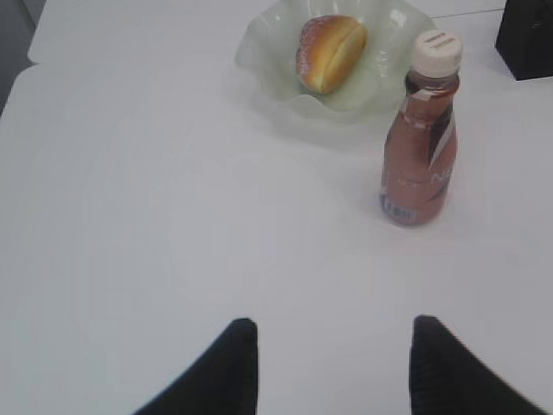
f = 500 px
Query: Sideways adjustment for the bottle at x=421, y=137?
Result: 6.5 cm to the right
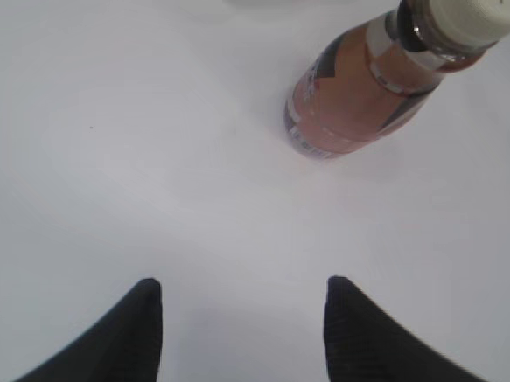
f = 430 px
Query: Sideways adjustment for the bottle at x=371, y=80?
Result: 5.5 cm to the right
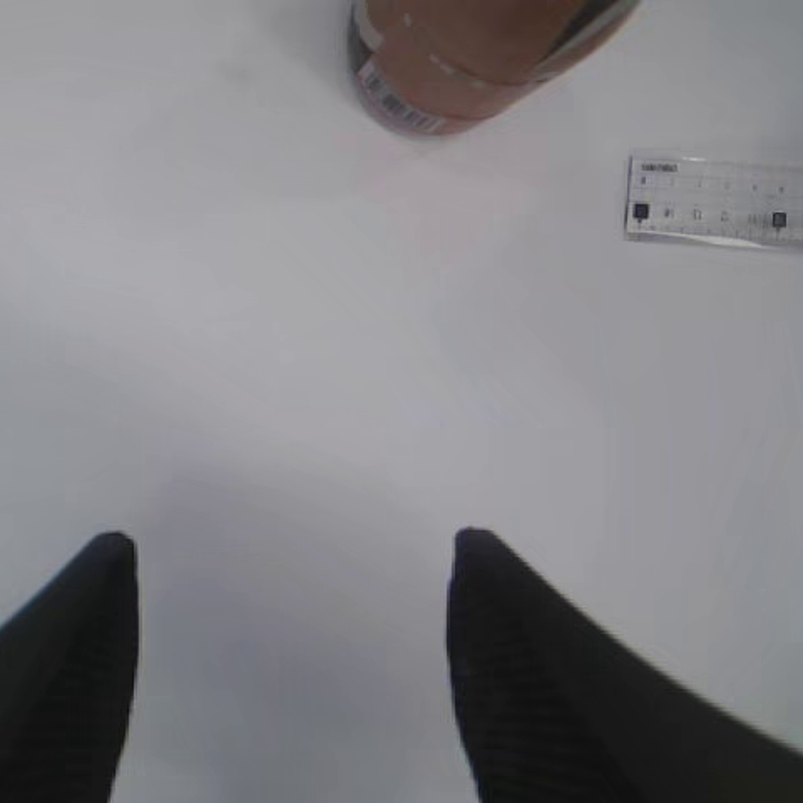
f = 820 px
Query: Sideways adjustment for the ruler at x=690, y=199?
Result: 13.5 cm to the right
